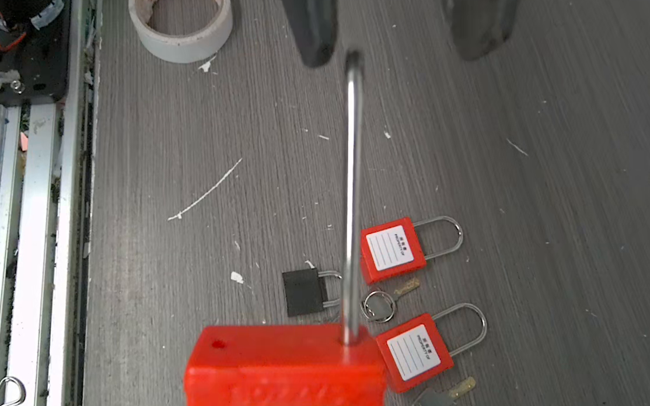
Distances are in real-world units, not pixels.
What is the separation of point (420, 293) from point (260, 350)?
0.260 m

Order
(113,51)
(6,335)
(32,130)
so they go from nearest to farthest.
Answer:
(6,335), (32,130), (113,51)

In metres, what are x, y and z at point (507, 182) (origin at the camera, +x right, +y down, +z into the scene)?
(0.157, -0.015, 0.362)

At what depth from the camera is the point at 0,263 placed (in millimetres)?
283

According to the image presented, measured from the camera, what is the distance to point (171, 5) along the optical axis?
1.268 feet

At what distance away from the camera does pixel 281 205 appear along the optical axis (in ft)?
1.081

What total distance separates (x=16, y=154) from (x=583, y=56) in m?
0.535

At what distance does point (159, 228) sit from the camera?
1.018 feet

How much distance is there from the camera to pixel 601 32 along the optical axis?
1.425ft

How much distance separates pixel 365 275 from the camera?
311 mm

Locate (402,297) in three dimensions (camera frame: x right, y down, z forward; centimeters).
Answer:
(5.9, 7.1, 31.6)

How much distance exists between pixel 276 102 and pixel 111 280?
0.658 feet

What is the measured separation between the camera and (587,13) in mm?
441

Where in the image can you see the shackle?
[350, 186]

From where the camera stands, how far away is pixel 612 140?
1.281ft

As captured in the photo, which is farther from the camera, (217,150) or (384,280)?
(217,150)

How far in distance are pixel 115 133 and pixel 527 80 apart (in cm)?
38.6

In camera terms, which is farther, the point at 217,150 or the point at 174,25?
the point at 174,25
